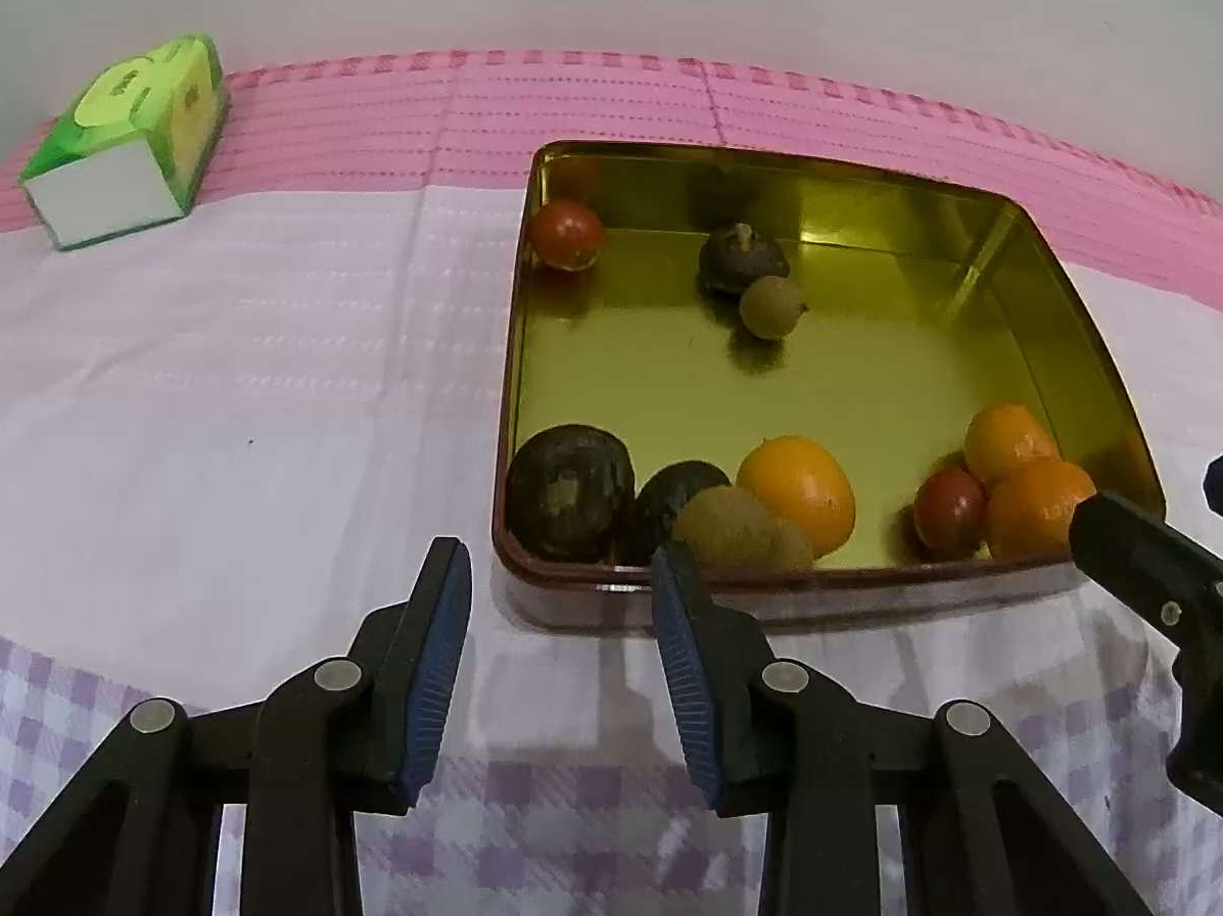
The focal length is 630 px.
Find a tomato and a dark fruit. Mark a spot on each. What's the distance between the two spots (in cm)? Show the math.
Tomato: at (567, 234), depth ≈ 24.3 cm
Dark fruit: at (658, 501), depth ≈ 16.2 cm
Offset across the image ≈ 9.4 cm
Depth offset = 24.3 - 16.2 = 8.1 cm
Straight-line distance = sqrt(offset across the image^2 + depth offset^2) = sqrt(9.4^2 + 8.1^2) = 12.4 cm
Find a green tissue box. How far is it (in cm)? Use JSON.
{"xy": [120, 164], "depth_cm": 25.5}
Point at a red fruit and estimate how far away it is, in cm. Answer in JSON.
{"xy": [948, 511], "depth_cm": 17.5}
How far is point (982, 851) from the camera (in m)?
0.040
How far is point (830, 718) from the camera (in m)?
0.066
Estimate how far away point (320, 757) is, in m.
0.061
